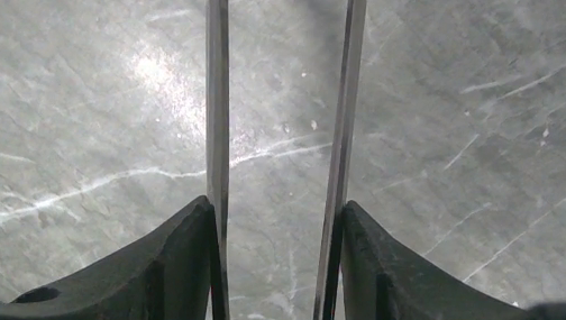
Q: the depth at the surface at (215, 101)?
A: approximately 21.3 centimetres
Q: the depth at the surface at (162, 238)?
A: approximately 10.9 centimetres
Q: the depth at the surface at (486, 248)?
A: approximately 21.6 centimetres
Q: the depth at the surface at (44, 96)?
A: approximately 22.4 centimetres
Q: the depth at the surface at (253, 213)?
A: approximately 22.7 centimetres
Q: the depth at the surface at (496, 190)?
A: approximately 20.8 centimetres
